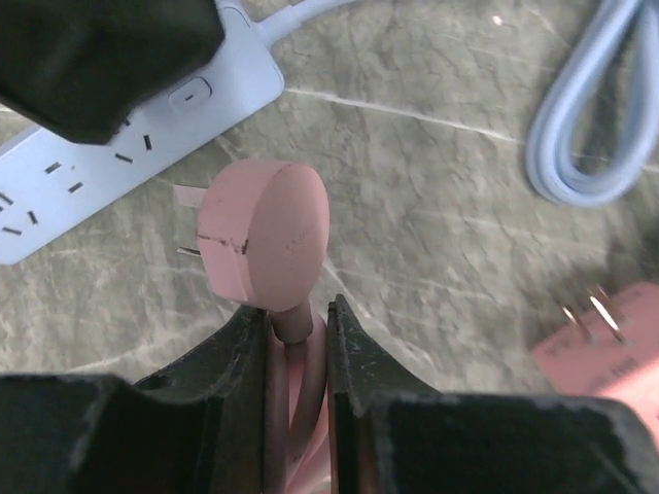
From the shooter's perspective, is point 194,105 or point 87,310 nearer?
point 194,105

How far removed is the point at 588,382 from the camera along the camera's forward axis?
16.4 centimetres

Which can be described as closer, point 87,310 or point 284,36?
point 284,36

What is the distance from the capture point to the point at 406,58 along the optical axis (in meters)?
0.207

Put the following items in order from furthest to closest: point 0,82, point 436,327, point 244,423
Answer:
1. point 436,327
2. point 0,82
3. point 244,423

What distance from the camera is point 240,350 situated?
0.306ft

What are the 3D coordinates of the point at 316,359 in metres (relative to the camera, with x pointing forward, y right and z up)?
(0.133, -0.004, -0.034)

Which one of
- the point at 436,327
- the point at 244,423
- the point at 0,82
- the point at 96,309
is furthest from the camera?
the point at 96,309

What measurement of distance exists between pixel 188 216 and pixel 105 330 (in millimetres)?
81

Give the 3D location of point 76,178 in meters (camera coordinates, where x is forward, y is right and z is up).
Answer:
(0.207, -0.120, 0.032)

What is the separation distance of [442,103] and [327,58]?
0.191 feet

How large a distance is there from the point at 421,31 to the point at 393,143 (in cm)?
5.2

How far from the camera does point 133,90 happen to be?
114 millimetres

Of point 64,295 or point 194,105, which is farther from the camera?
point 64,295

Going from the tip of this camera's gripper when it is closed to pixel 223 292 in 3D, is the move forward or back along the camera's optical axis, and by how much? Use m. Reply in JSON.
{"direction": "back", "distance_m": 0.041}

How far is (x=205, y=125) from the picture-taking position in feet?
0.672

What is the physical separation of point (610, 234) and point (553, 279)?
0.104 feet

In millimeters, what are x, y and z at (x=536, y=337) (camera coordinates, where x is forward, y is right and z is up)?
(212, 99, -43)

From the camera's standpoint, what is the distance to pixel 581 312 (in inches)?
8.17

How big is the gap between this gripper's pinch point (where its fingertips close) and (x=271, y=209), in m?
0.053

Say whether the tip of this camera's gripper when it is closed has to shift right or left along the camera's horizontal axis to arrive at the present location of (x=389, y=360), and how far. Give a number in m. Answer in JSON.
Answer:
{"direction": "right", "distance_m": 0.021}

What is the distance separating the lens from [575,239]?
0.205 meters

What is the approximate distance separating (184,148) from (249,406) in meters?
0.168

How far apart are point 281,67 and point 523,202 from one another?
0.431 ft

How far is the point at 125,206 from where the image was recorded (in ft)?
0.764

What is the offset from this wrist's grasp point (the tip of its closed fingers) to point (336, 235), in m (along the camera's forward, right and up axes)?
(0.071, 0.012, 0.024)

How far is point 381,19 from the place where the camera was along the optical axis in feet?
0.679
